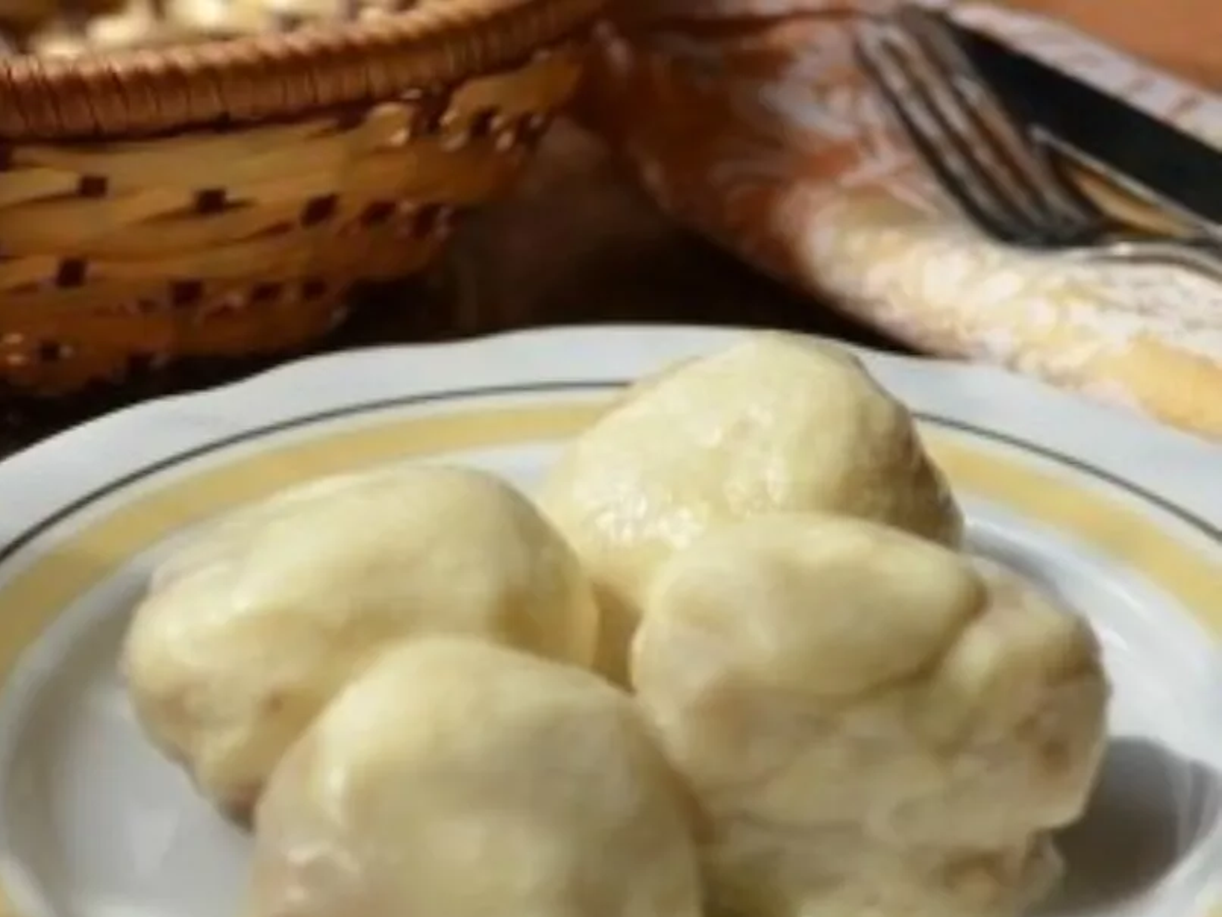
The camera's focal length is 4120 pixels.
Looking at the dumpling @ (869, 729) and the fork tine @ (934, 137), the one further back is the fork tine.
The dumpling @ (869, 729) is approximately 6 cm in width.
The Euclidean distance from the dumpling @ (869, 729) to the fork tine @ (934, 137) measures 24 cm.
